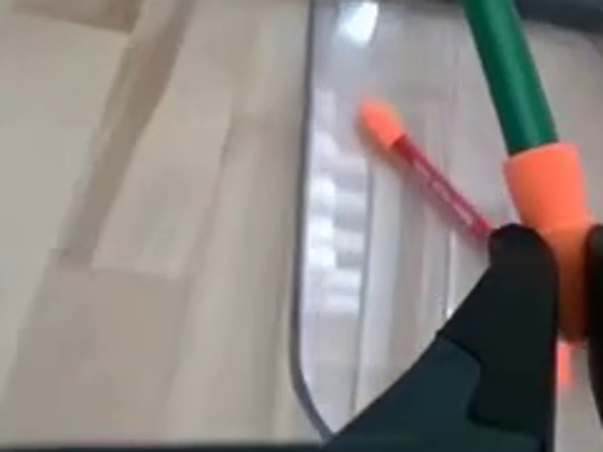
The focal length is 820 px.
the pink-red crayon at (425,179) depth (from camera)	33.7 cm
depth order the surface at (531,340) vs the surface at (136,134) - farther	The surface at (136,134)
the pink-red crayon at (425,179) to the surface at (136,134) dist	11.6 cm
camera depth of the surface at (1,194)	32.7 cm
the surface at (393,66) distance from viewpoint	37.0 cm
